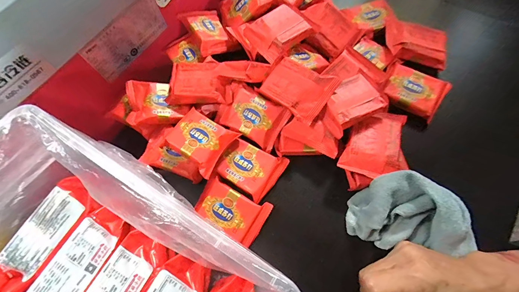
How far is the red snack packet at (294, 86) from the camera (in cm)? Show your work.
Opposite edges: (273, 68), (326, 103)
True size ~ 7.7 cm
Size in pixels = sqrt((326 - 273)**2 + (103 - 68)**2) = 64 px
Focal length ~ 260 px
Distance from the camera = focal length * true size / size in pixels = 260 * 7.7 / 64 = 31.3 cm
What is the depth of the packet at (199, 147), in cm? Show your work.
Opposite edges: (177, 123), (221, 155)
True size ~ 7.1 cm
Size in pixels = sqrt((221 - 177)**2 + (155 - 123)**2) = 54 px
Distance from the camera = focal length * true size / size in pixels = 260 * 7.1 / 54 = 34.2 cm
